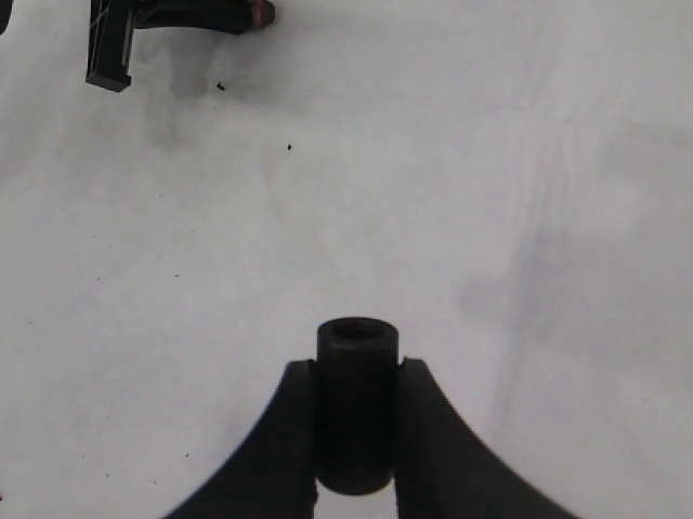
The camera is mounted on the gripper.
depth to the black sleeve @ x=356, y=415 = 10.6 cm
depth difference (the point at x=402, y=150 farther than the point at x=356, y=461) = 23.7 cm
larger camera distance the point at x=95, y=65 or the point at x=325, y=408 = the point at x=95, y=65
